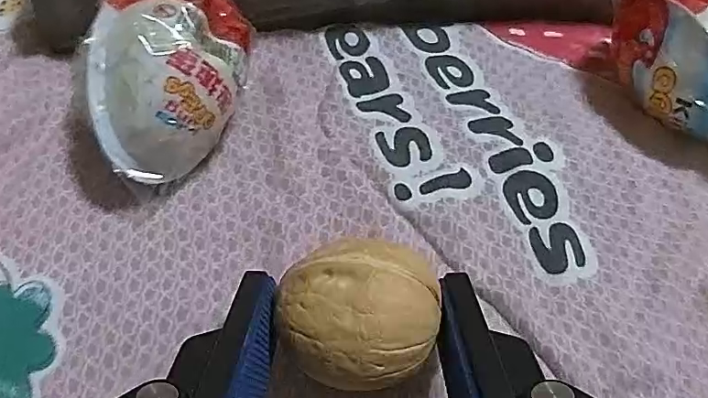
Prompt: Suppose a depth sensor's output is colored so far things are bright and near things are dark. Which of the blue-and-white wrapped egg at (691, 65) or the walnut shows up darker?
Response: the walnut

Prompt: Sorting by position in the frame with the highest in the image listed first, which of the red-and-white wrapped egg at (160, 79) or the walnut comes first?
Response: the red-and-white wrapped egg

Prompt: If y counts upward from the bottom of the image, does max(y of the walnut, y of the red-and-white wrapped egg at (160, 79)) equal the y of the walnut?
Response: no

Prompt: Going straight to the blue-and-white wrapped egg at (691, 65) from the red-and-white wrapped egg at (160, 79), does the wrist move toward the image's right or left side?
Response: right

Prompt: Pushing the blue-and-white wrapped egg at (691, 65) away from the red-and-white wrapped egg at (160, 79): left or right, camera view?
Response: right

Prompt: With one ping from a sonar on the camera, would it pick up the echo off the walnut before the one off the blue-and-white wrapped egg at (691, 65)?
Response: yes

